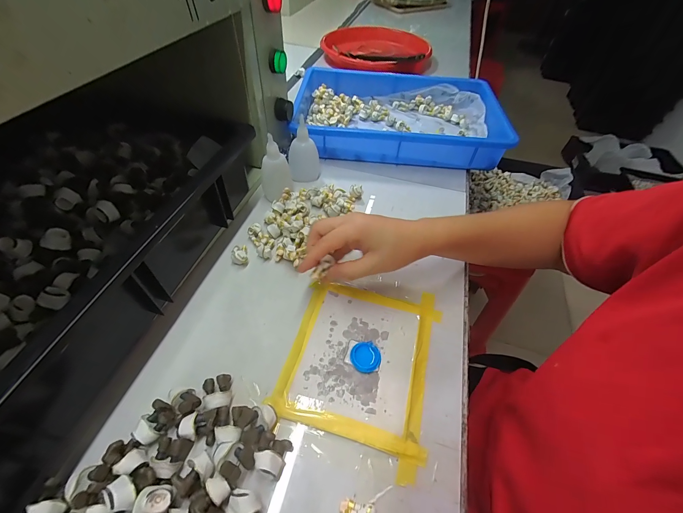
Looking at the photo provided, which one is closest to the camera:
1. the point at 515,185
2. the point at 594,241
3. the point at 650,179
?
the point at 594,241

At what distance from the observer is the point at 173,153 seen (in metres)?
0.391

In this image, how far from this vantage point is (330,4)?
1.002m

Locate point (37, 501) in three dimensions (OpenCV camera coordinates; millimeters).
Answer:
(-210, 169, 207)

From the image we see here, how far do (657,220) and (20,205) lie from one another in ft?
1.899

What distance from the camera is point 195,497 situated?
0.708 feet

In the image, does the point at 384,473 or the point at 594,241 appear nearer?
the point at 384,473

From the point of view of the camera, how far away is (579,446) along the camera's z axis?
204 millimetres

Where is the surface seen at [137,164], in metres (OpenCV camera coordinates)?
(-0.247, -0.111, 0.364)

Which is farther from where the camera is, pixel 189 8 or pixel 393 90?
pixel 393 90

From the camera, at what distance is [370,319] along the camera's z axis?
12.93 inches

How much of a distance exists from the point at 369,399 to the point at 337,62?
79.1 cm

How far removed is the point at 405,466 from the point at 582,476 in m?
0.121

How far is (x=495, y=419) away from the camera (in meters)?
0.329

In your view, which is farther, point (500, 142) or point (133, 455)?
point (500, 142)

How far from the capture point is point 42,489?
210 millimetres

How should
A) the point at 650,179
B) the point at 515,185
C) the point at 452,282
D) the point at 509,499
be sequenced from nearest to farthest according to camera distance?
the point at 509,499
the point at 452,282
the point at 515,185
the point at 650,179

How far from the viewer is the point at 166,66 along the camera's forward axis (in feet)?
1.265

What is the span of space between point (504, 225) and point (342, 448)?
0.919ft

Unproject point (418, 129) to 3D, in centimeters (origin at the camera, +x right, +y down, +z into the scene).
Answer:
(15.2, -24.9, 59.0)

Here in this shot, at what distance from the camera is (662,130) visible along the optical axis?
184.4cm

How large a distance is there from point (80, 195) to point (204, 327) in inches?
7.96

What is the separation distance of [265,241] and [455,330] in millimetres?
248
